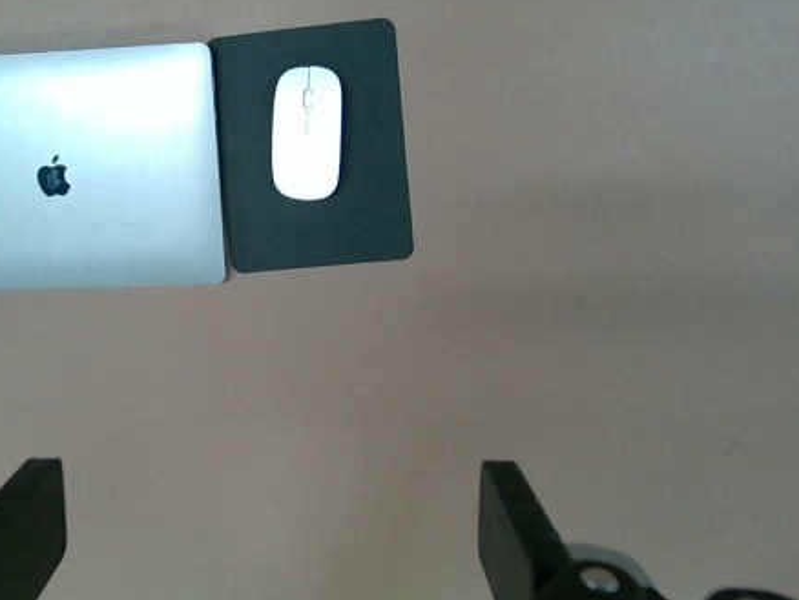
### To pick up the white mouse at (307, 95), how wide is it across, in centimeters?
Looks like 5.7 centimeters.

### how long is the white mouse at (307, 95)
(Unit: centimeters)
Estimated 11.3 centimeters.

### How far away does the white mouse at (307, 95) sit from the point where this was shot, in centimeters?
About 59.4 centimeters from the camera.

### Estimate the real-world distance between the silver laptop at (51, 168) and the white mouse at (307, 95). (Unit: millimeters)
Approximately 237 millimeters.

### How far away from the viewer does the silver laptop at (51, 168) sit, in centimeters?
I'd estimate 62.7 centimeters.

